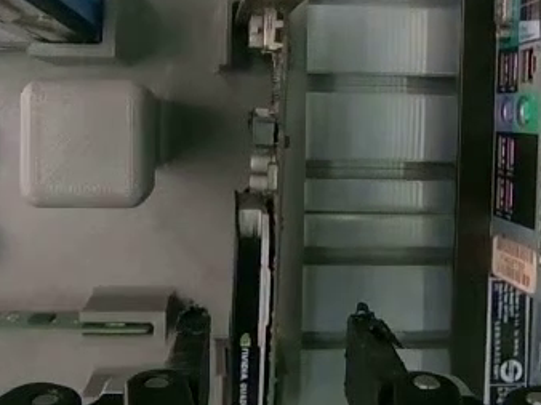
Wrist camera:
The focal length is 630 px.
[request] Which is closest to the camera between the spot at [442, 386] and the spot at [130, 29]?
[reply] the spot at [442, 386]
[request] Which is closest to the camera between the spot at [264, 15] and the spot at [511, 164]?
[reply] the spot at [264, 15]
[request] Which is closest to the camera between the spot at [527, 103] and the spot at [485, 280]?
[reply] the spot at [527, 103]
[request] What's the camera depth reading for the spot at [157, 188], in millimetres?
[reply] 280 millimetres
